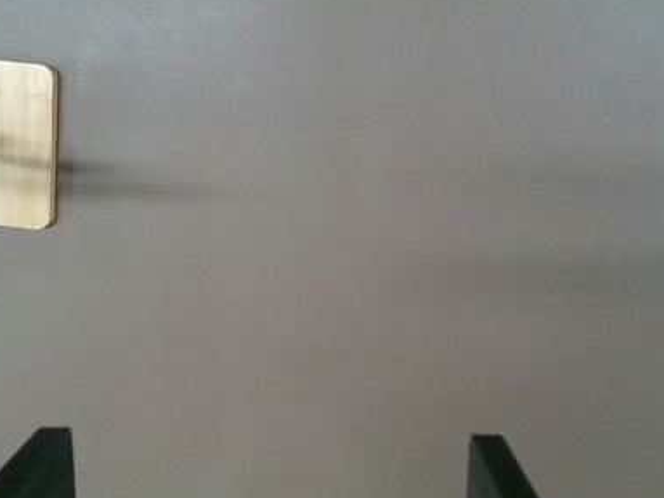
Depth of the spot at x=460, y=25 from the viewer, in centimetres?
Maybe 60.9 cm.
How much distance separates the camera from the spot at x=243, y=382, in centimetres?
Depth: 69.9 cm.
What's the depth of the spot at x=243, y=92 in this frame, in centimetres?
The depth is 62.8 cm.
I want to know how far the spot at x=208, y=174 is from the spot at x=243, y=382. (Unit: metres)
Around 0.218 m, point to point.
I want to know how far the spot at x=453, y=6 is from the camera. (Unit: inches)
Around 23.8 in.
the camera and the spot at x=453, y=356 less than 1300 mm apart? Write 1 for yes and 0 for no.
1
